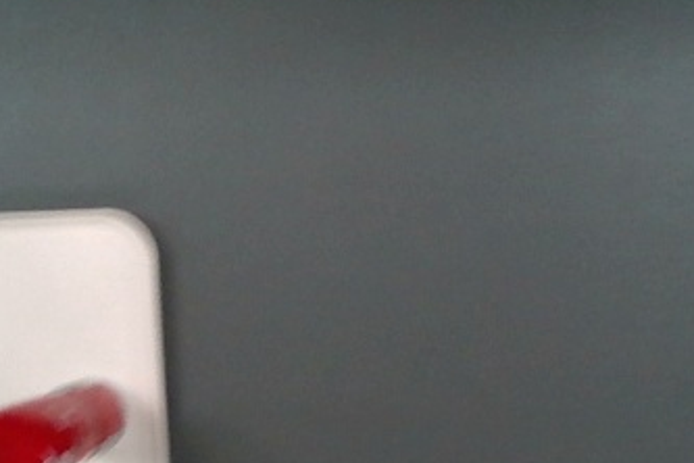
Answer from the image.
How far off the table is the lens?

53.6 cm

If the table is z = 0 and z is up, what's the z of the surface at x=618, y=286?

0.0 cm

